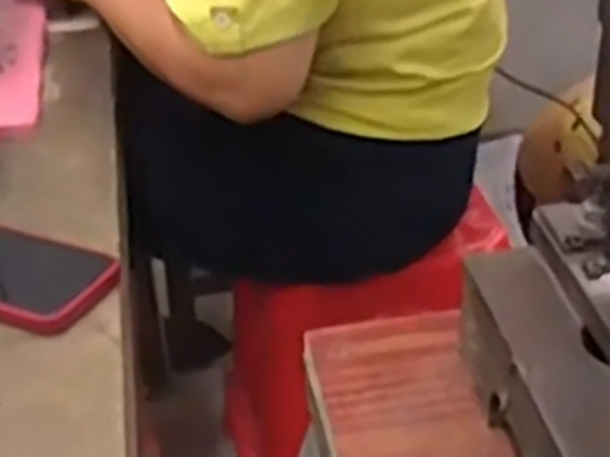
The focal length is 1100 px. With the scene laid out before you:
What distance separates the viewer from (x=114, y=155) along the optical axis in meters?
0.874

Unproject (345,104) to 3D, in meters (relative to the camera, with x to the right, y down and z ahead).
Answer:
(0.038, -0.114, 1.034)

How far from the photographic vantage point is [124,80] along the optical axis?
103.4 cm

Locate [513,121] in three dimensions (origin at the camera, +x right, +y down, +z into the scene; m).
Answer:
(0.392, -0.198, 2.079)

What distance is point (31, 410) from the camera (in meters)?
0.623

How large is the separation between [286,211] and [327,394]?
1.331 feet

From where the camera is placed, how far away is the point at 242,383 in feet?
4.778

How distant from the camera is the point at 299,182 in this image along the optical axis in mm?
1055

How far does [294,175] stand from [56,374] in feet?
1.485

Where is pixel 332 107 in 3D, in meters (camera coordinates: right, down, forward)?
(0.026, -0.111, 1.035)

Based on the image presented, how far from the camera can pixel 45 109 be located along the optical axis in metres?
0.940

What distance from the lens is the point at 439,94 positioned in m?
1.045

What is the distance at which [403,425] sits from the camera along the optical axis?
653 mm

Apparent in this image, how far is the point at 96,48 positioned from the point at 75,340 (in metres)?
0.453

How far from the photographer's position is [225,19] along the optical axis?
909mm
